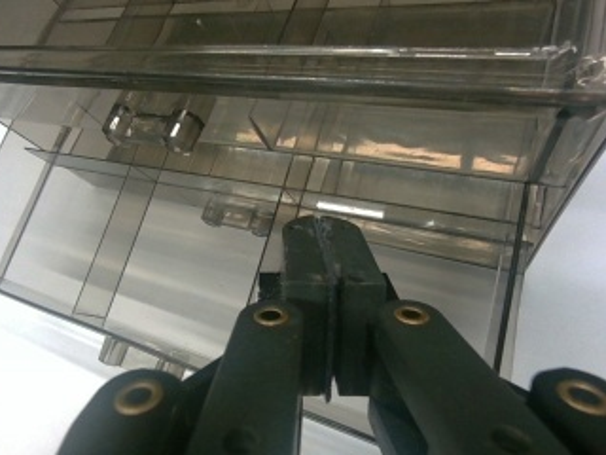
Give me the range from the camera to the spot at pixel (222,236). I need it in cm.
20.7 cm
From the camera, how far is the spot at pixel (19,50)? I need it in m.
0.140 m
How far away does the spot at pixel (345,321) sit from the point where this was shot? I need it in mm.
79 mm
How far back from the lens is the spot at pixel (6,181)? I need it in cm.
19.0 cm
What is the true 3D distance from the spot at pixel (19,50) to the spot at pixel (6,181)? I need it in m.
0.077 m
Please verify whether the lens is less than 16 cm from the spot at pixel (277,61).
yes
